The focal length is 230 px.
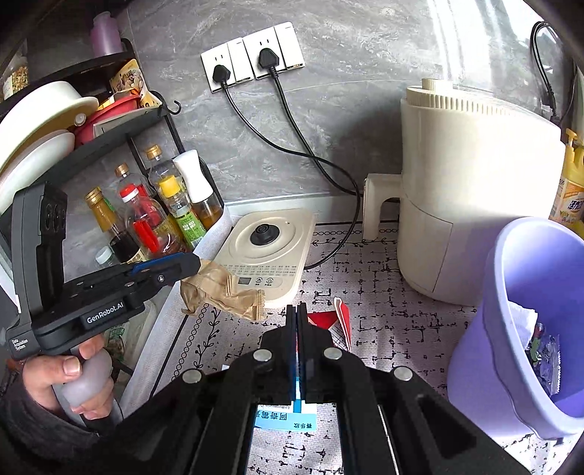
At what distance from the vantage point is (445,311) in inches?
9.62

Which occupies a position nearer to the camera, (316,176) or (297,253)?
(297,253)

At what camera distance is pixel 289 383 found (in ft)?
0.217

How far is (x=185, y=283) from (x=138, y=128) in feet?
1.340

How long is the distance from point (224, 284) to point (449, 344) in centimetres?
26.9

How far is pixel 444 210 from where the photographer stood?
0.184 metres

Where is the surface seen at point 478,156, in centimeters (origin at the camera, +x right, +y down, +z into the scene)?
(15.3, -7.0, 13.2)

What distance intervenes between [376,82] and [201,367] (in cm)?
50.8

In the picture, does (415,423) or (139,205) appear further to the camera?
(139,205)

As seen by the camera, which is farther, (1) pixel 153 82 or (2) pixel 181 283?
(1) pixel 153 82

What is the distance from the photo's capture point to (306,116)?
356mm

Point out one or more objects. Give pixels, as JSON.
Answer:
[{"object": "smooth lavender plastic bin", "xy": [523, 331]}]

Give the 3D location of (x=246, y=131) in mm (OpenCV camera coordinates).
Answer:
(-87, -203, 396)

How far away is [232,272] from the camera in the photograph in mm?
366

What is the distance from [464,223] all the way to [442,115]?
0.103 m

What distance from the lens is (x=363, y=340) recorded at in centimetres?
25.3

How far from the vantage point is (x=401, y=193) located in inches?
10.67

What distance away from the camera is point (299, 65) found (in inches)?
11.33
